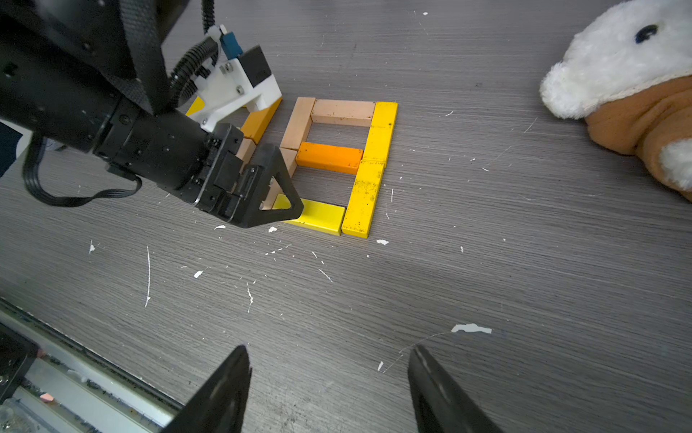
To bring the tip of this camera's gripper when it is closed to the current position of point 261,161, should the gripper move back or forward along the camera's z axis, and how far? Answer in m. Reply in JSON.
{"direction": "forward", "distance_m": 0.093}

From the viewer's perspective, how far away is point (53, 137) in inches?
5.45

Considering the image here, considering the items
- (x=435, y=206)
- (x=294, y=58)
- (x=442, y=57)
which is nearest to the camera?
(x=435, y=206)

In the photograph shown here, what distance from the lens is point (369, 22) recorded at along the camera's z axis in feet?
1.334

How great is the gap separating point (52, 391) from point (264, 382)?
26.7cm

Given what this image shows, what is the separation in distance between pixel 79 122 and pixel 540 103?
426mm

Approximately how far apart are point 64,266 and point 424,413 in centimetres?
50.2

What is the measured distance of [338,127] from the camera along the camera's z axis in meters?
0.338

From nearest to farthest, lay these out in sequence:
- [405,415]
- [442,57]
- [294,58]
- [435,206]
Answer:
[405,415], [435,206], [442,57], [294,58]

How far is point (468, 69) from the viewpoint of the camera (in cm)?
32.7

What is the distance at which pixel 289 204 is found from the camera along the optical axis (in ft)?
0.929

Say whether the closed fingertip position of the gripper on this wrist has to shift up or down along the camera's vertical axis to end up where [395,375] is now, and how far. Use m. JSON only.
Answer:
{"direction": "down", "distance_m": 0.081}

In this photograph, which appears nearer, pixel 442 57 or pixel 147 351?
pixel 147 351

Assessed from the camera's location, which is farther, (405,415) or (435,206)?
(435,206)

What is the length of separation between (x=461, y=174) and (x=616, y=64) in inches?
6.14

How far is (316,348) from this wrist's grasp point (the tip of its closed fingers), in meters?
0.161

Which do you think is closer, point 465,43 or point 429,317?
point 429,317

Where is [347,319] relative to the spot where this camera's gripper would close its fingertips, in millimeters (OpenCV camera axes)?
(12, 44, 148)

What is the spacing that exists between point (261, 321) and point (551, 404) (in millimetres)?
262

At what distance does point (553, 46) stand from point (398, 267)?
34.1 centimetres

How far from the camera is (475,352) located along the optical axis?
21.1cm

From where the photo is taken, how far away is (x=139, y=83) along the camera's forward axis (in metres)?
0.136

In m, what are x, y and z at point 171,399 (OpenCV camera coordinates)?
(-0.171, 0.177, 0.251)

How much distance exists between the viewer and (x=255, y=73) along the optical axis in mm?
213

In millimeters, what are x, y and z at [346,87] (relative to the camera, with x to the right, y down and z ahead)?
(17, -182, 362)

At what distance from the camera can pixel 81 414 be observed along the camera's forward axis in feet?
0.866

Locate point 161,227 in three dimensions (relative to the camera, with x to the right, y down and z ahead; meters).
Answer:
(-0.242, 0.012, 0.337)
